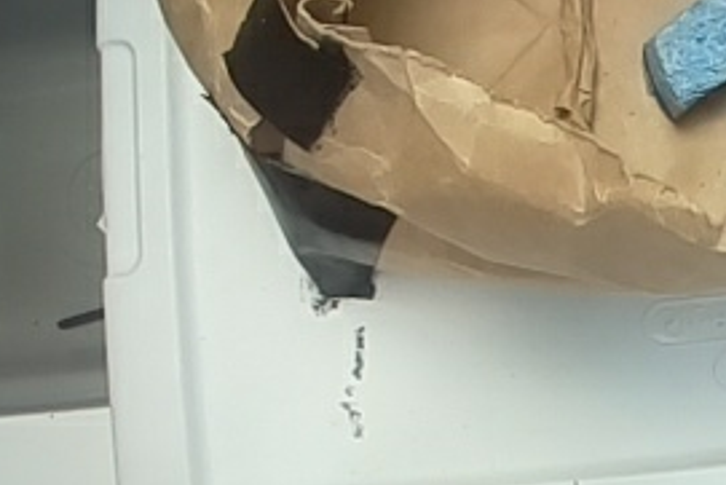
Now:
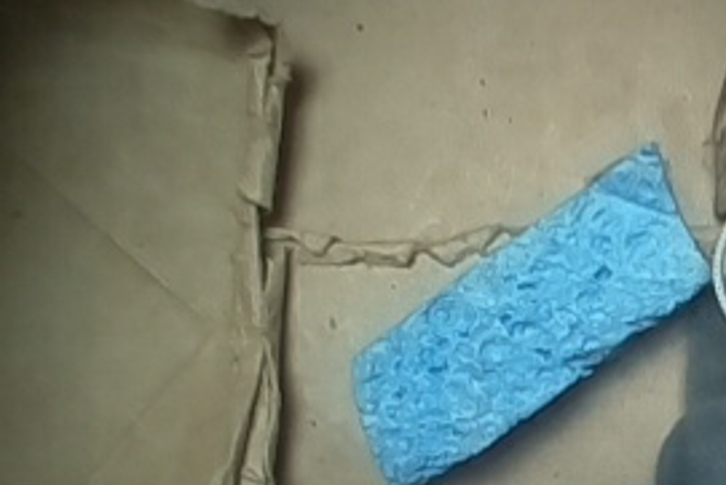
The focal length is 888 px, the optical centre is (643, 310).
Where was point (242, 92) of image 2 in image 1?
out of view
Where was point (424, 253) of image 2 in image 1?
out of view
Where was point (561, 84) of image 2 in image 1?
out of view
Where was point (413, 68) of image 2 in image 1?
out of view
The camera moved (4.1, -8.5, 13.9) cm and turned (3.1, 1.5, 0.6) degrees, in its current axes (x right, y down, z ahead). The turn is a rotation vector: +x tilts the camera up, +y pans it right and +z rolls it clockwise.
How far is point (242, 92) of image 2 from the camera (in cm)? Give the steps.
Same point in image 1: out of view, so can't triangulate
Depth: about 17.1 cm
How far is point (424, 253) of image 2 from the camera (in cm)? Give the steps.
Same point in image 1: out of view, so can't triangulate
Depth: about 17.2 cm
